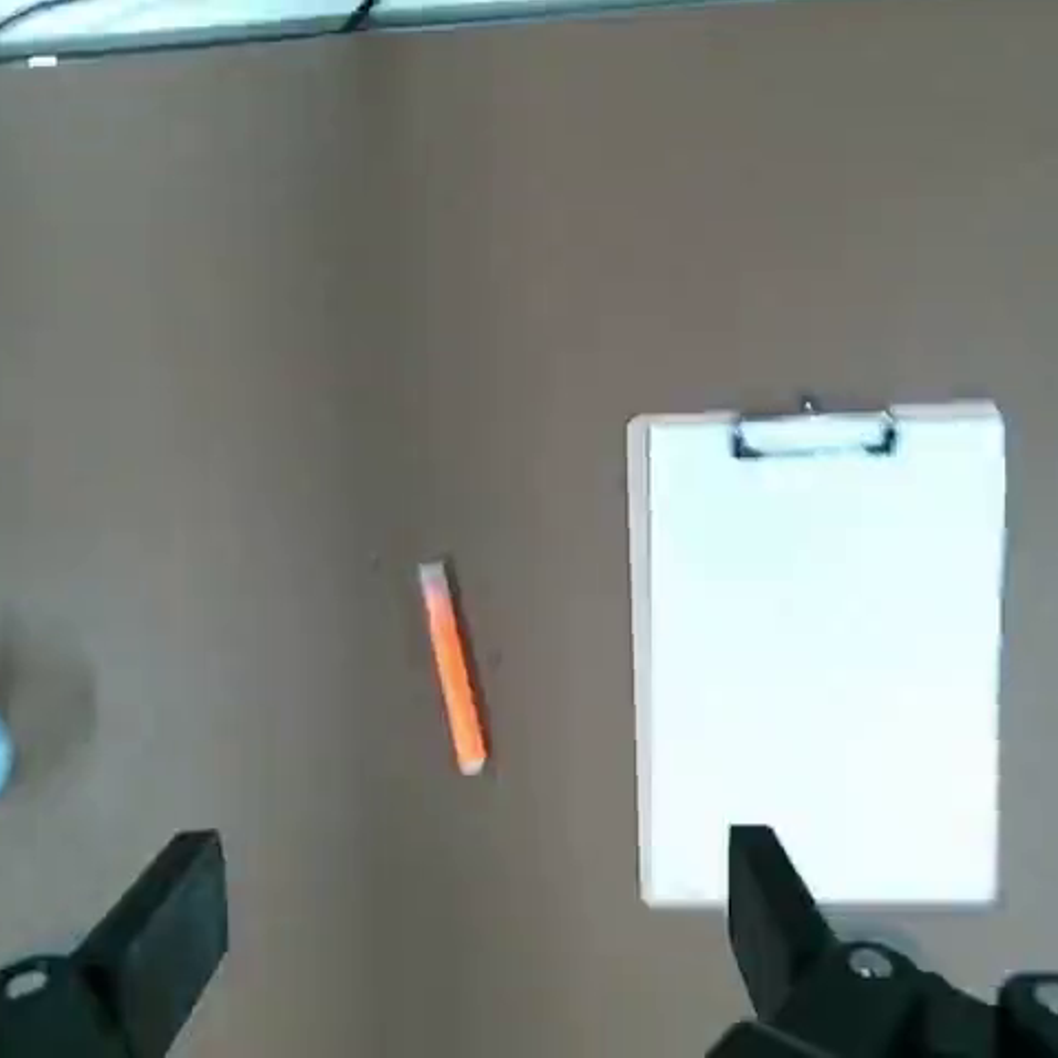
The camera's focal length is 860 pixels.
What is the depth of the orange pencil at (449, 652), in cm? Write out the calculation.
Real size ≈ 13.6 cm
Endpoints: (431, 561), (475, 773)
Size in the image = √((475 − 431)² + (773 − 561)²) = 217 px
Depth = focal length × real size ÷ size in the image = 860 × 13.6 ÷ 217 = 53.9 cm
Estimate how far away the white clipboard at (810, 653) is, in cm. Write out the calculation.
Real size ≈ 22.0 cm
Endpoints: (635, 653), (999, 653)
Size in the image = 999 − 635 = 364 px
Depth = focal length × real size ÷ size in the image = 860 × 22.0 ÷ 364 = 52.0 cm
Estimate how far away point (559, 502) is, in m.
0.522
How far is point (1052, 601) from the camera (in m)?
0.511
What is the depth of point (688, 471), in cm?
51.6
